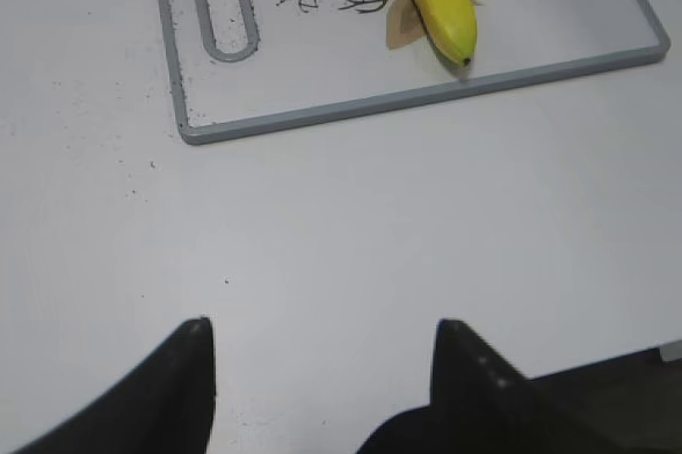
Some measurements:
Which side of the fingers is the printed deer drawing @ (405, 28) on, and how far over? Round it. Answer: right by 6 centimetres
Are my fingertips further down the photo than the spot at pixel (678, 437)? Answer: no
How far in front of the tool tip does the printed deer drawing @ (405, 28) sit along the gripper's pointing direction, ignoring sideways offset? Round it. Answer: about 34 centimetres
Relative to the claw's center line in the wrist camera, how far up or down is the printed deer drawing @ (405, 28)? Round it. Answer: up by 5 centimetres
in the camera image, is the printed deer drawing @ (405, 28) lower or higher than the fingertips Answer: higher
